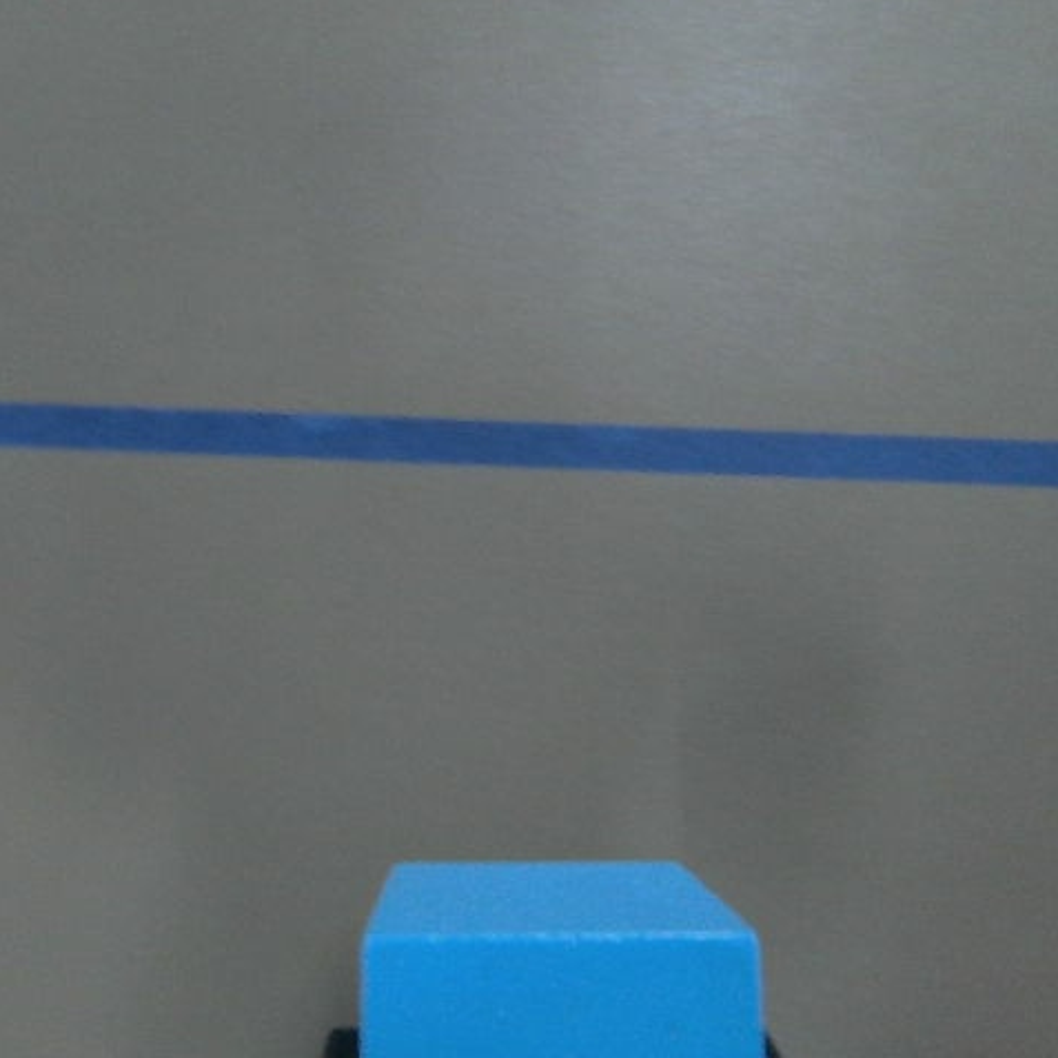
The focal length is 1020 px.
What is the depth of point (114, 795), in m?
0.222
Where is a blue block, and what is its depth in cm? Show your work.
Pixel: (493, 959)
Edges: (364, 960), (757, 960)
Size in the image = 757 - 364 = 393 px
Actual size ≈ 5.1 cm
Depth = focal length × actual size / size in the image = 1020 × 5.1 / 393 = 13.2 cm
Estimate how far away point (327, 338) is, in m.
0.233
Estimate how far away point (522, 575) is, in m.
0.225
